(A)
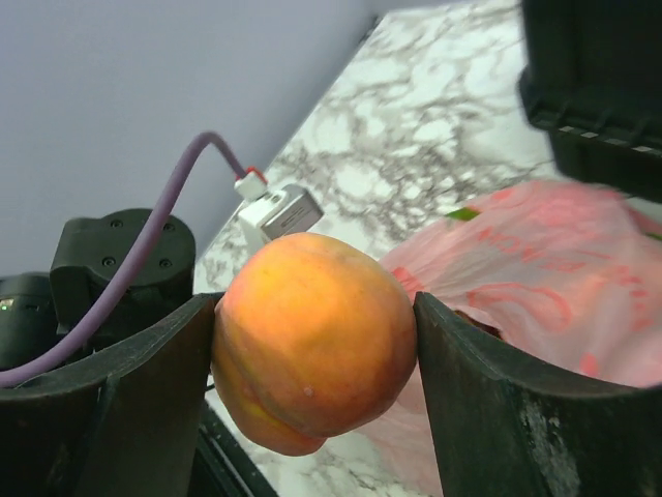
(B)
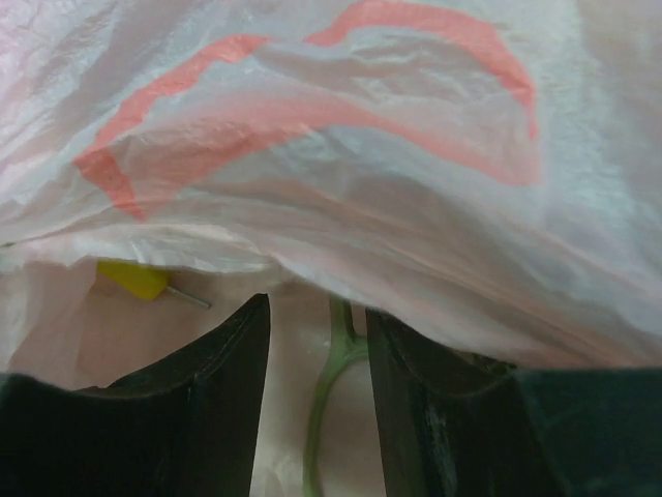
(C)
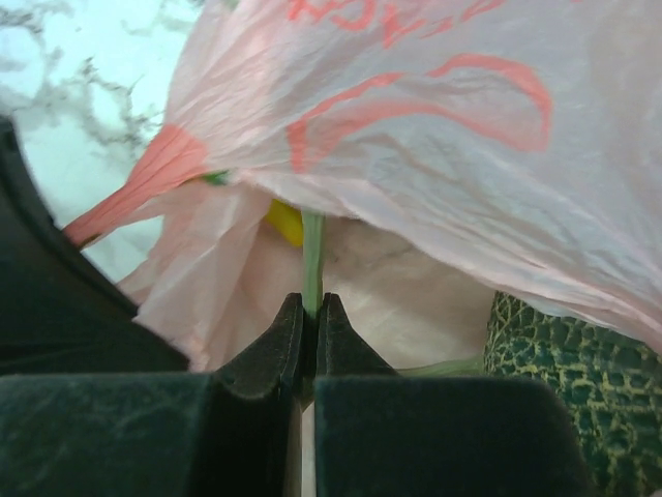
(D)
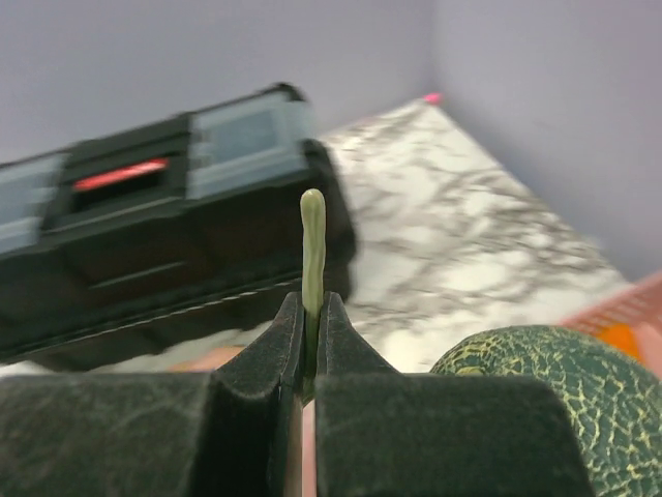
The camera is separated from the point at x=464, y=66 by 642 millimeters.
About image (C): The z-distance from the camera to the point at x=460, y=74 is 137 millimeters.
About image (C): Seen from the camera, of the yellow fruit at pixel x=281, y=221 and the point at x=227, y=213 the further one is the yellow fruit at pixel x=281, y=221.
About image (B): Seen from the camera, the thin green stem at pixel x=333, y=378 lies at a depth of 153 millimeters.
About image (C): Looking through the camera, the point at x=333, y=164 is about 150 millimeters away.
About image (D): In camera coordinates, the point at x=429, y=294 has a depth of 488 millimeters.
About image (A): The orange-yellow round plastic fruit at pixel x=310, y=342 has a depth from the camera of 115 millimeters.
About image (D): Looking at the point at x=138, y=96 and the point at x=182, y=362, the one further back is the point at x=138, y=96.
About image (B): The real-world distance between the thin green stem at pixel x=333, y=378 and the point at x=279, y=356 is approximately 23 millimeters.
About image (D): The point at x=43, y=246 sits 352 millimeters from the camera.
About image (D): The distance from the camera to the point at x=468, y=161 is 624 millimeters.
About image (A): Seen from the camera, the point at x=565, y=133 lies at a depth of 313 millimeters.
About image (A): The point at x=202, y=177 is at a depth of 689 millimeters.
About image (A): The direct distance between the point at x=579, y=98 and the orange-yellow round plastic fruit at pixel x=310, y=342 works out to 293 millimeters.
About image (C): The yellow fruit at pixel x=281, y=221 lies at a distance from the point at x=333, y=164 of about 85 millimeters.
